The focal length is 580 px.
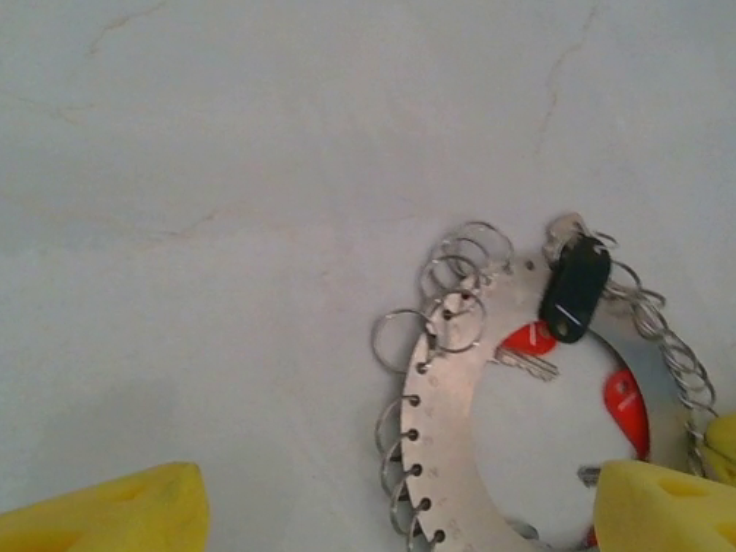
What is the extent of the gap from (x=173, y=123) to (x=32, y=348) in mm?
82

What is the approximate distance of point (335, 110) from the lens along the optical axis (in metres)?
0.216

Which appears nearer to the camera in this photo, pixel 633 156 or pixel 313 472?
pixel 313 472

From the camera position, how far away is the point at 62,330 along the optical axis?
0.167 metres

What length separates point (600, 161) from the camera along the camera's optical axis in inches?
10.39

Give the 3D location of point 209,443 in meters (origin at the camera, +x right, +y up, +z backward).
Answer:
(-0.048, -0.050, -0.175)

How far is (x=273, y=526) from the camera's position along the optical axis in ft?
0.580

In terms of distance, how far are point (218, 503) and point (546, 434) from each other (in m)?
0.124

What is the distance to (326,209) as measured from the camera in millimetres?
206

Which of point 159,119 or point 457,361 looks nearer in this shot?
point 159,119

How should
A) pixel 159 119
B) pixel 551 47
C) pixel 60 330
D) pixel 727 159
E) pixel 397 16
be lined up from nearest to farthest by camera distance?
pixel 60 330
pixel 159 119
pixel 397 16
pixel 551 47
pixel 727 159

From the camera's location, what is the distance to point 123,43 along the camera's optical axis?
0.191 metres

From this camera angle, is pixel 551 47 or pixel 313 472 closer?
pixel 313 472

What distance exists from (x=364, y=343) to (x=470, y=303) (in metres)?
0.047

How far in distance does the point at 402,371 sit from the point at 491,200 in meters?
0.081

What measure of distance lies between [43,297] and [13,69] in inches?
2.79

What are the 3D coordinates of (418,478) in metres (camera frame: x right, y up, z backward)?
(0.017, -0.069, -0.196)

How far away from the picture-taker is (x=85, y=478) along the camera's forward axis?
16.1 centimetres

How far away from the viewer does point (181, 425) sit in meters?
0.173

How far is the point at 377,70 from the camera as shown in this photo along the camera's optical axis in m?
0.227

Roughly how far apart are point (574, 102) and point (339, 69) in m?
0.117

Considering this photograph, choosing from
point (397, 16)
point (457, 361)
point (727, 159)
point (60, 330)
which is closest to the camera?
point (60, 330)

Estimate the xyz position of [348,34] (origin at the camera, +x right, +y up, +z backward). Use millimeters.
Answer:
(-8, 95, -225)
